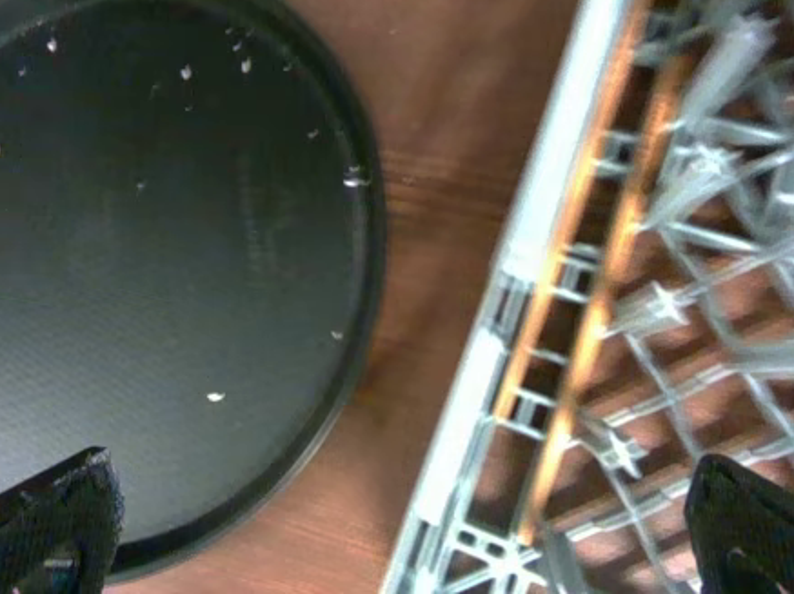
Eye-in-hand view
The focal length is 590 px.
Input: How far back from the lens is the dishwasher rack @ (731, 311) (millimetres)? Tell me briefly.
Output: About 285 mm.
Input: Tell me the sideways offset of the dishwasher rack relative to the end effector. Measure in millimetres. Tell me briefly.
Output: Looks like 161 mm to the right.
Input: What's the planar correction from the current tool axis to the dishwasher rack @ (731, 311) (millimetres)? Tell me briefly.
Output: Shift 161 mm to the right and 67 mm down.
